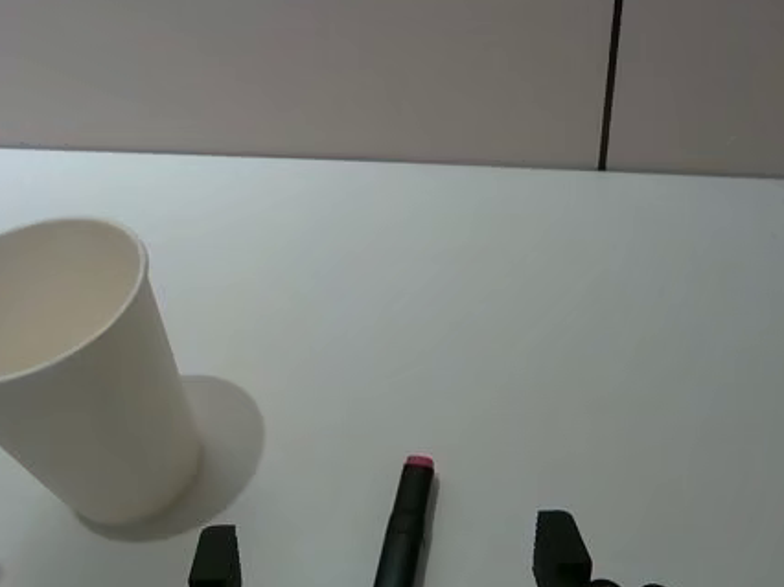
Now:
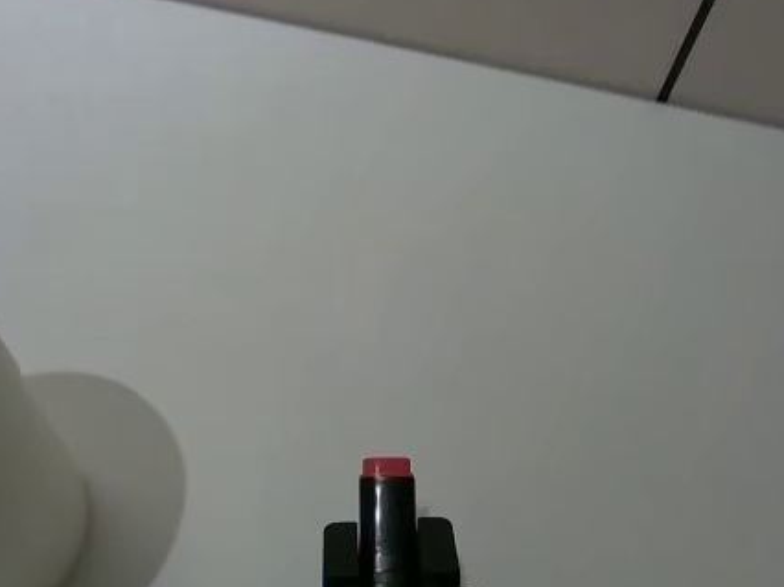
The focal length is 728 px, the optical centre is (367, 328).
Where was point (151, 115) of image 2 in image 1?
[234, 226]
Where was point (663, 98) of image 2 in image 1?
[602, 167]
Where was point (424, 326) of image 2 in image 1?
[428, 329]
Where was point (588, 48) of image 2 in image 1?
[536, 141]
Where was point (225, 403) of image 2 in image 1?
[289, 389]
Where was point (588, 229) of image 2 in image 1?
[547, 256]
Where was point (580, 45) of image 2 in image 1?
[530, 140]
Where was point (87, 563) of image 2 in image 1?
[197, 491]
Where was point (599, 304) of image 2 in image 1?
[557, 302]
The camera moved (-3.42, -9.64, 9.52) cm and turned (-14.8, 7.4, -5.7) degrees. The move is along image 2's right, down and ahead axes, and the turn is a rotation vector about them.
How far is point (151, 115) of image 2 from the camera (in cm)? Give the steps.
Same point in image 1: (234, 226)
Lens distortion: small
With the camera's turn undone = (234, 226) rotated by (14.8, -7.4, 5.7) degrees = (141, -5)
Disparity in y = -5 - 115 = -120 px
Pixels from centre = -5 - 328 = -333 px
Depth = (focal length * move down - pixels from centre * move ahead) / disparity = (728 * (-9.64) - (-333) * 9.52) / (-120) = (-7017.92 - (-3170.16)) / (-120) = -3847.76 / (-120) = 32.1 cm
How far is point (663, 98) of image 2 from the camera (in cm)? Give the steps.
Same point in image 1: (602, 167)
Lens distortion: small
With the camera's turn undone = (602, 167) rotated by (14.8, -7.4, 5.7) degrees = (543, -15)
Disparity in x = 543 - 663 = -120 px
Pixels from centre = 543 - 367 = 176 px
Depth = (focal length * move right - pixels from centre * move ahead) / disparity = (728 * (-3.42) - 176 * 9.52) / (-120) = (-2489.76 - 1675.52) / (-120) = -4165.28 / (-120) = 34.7 cm
